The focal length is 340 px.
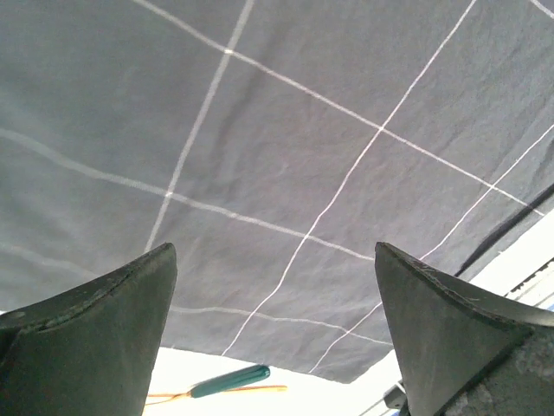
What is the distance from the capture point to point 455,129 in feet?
0.652

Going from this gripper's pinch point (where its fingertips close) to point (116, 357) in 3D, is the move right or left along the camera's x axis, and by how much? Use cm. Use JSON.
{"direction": "left", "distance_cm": 4.4}

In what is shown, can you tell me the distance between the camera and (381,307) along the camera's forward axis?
0.295 metres

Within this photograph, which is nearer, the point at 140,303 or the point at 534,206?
the point at 140,303

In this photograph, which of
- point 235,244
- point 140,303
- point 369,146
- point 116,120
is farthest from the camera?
point 235,244

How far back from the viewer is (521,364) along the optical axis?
60 mm

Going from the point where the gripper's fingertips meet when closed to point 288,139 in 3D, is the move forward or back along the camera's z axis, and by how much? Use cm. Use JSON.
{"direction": "forward", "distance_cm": 4.1}

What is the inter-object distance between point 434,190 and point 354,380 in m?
0.250

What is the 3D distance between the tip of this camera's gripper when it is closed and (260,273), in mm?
106

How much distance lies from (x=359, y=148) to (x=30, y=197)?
0.193 m

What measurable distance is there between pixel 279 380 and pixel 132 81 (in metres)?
0.320

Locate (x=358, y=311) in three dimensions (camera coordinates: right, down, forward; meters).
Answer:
(0.070, 0.090, 0.296)

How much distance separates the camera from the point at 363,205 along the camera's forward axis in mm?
225

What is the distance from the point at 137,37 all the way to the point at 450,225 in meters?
0.231

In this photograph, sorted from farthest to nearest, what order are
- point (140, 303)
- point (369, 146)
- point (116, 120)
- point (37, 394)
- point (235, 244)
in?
point (235, 244)
point (369, 146)
point (116, 120)
point (140, 303)
point (37, 394)

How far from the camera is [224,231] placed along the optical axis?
223mm

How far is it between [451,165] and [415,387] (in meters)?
0.152

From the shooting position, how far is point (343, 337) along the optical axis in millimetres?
318

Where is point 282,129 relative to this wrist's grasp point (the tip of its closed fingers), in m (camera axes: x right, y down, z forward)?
(0.004, -0.062, 0.037)

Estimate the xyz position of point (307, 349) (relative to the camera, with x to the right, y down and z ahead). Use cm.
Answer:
(2.7, 13.5, 32.2)

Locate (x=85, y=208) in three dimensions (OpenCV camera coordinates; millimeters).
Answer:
(-116, 0, 200)

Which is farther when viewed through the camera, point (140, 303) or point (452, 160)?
point (452, 160)

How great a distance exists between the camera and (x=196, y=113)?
176 mm

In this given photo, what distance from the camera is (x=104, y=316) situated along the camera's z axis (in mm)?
87

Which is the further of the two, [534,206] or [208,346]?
[208,346]

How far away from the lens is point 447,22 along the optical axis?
0.162 metres

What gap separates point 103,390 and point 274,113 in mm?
142
